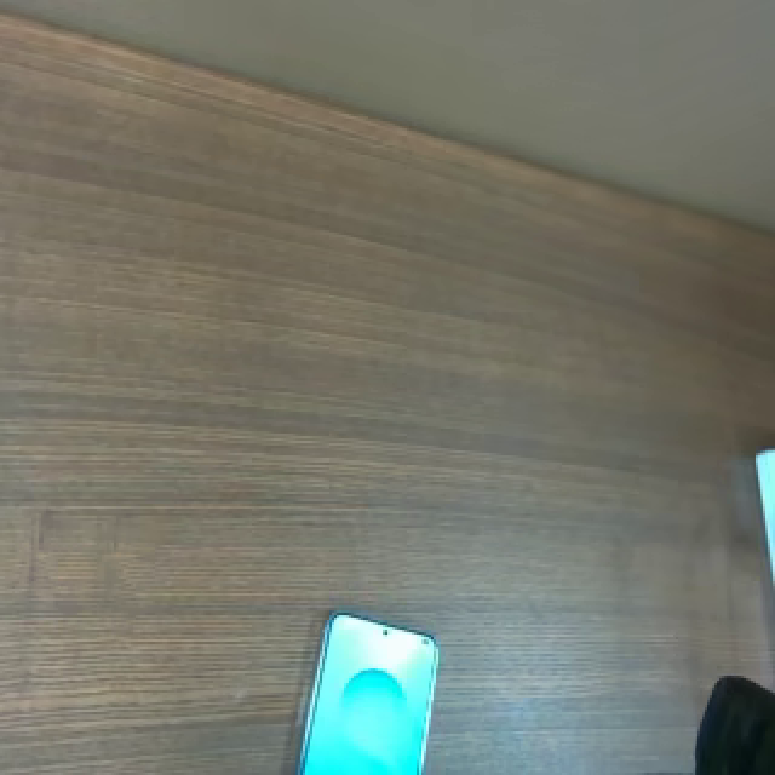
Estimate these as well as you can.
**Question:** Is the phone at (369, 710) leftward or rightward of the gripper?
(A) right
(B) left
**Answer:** (A)

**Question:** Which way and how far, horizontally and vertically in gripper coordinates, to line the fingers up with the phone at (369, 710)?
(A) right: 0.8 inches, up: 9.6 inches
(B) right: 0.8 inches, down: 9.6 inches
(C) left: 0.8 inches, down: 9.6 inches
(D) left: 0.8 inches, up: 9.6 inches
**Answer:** (B)

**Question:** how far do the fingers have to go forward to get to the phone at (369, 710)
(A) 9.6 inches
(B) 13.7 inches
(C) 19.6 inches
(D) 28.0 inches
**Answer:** (A)

